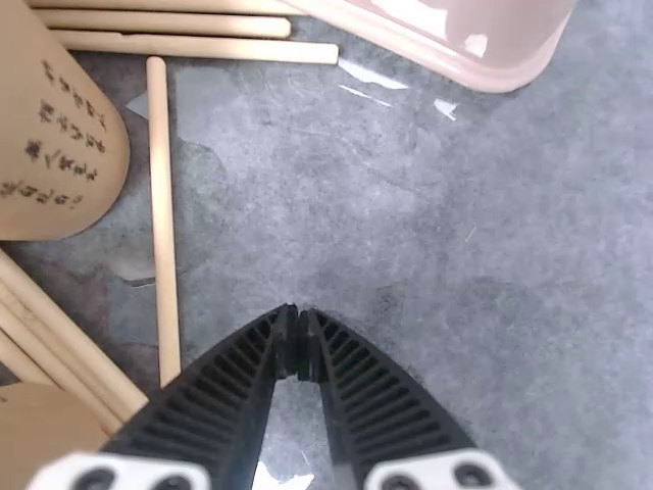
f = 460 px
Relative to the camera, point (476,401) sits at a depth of 137 mm.
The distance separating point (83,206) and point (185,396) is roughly 69 mm.
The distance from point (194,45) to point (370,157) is 68 mm.
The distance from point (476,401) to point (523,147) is 80 mm.
